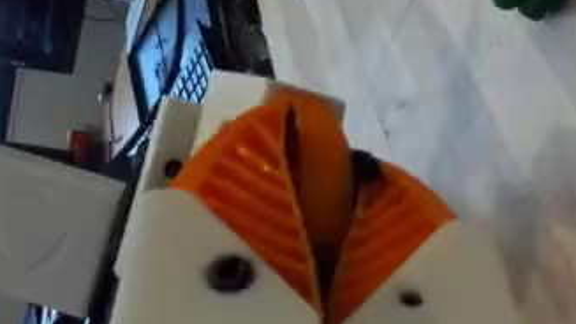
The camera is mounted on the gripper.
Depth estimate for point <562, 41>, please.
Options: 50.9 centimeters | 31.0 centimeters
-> 31.0 centimeters
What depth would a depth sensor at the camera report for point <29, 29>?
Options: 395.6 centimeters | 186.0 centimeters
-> 186.0 centimeters
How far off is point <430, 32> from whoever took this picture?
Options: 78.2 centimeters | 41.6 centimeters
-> 41.6 centimeters
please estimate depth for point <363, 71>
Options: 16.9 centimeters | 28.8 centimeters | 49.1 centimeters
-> 49.1 centimeters
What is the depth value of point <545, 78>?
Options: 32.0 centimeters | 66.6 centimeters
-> 32.0 centimeters
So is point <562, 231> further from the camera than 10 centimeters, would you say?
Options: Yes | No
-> Yes
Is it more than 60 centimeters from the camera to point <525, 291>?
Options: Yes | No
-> No
